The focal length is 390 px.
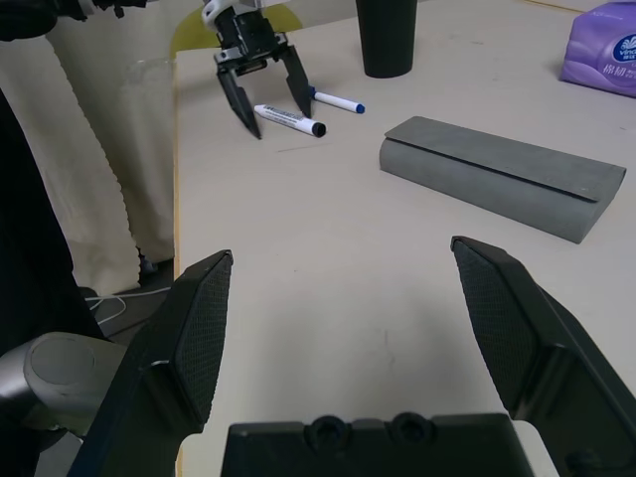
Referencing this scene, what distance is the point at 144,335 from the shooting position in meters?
0.086

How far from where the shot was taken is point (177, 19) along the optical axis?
3.205 feet

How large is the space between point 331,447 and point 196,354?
44 mm

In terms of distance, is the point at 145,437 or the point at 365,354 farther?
the point at 365,354

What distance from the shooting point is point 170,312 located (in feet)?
0.304

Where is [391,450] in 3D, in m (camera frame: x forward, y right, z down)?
(0.059, 0.012, 0.032)

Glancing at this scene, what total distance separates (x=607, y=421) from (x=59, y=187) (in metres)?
1.278

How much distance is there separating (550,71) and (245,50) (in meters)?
0.341

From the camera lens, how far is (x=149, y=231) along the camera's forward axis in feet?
4.373

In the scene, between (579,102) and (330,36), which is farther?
(330,36)

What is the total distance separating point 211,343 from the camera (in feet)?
0.340

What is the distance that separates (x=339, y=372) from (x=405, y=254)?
95mm

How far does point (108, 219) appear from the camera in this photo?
3.961ft

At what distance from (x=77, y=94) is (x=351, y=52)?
0.826m

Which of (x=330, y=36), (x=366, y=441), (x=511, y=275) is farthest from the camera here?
(x=330, y=36)

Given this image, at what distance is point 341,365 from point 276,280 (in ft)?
0.250

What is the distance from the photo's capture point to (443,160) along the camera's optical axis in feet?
0.971

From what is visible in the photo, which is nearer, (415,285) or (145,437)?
(145,437)

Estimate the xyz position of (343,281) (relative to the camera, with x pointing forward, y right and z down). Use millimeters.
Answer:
(252, 19, 28)

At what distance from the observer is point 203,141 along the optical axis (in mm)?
435

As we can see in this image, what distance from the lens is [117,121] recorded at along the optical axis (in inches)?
43.21

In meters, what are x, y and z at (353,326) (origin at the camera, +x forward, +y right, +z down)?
(0.226, 0.023, 0.051)

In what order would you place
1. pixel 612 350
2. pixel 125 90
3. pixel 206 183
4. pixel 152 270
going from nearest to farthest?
pixel 612 350, pixel 206 183, pixel 125 90, pixel 152 270
